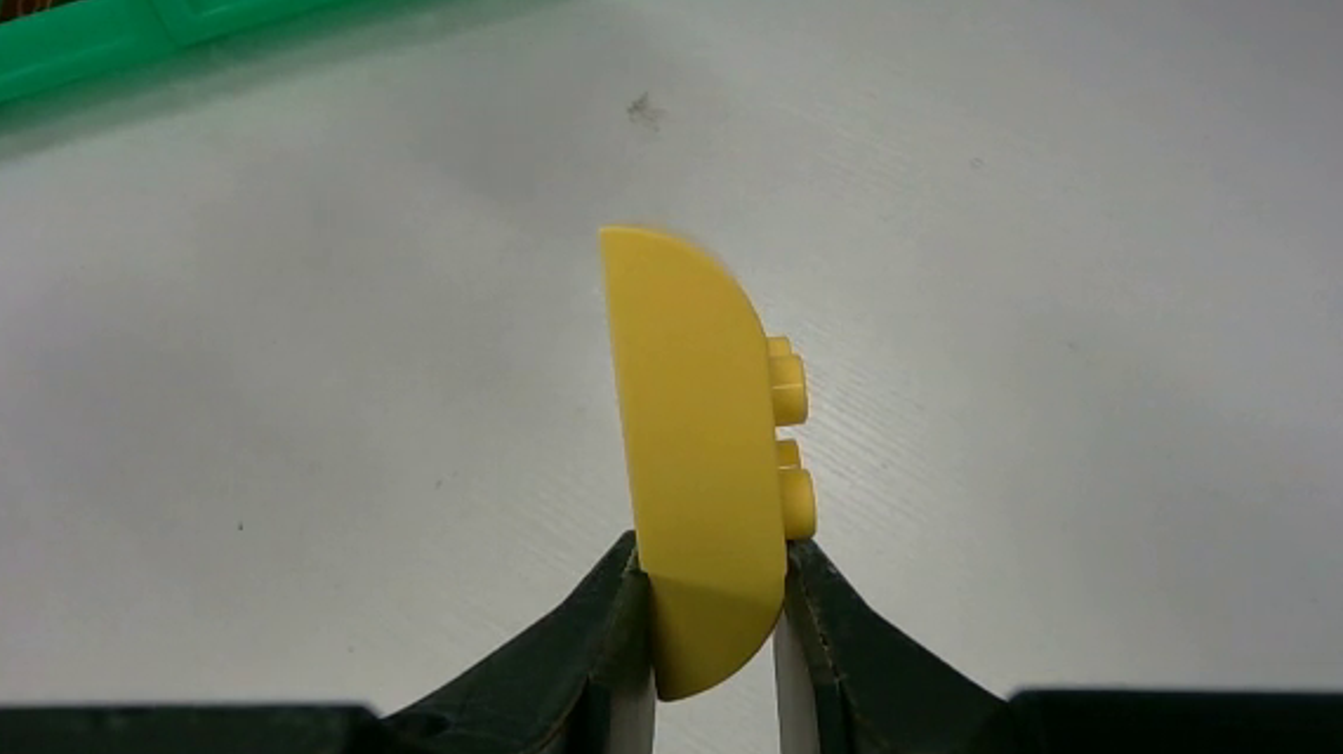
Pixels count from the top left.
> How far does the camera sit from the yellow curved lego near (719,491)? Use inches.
4.7 inches
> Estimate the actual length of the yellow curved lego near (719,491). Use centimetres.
5.5 centimetres
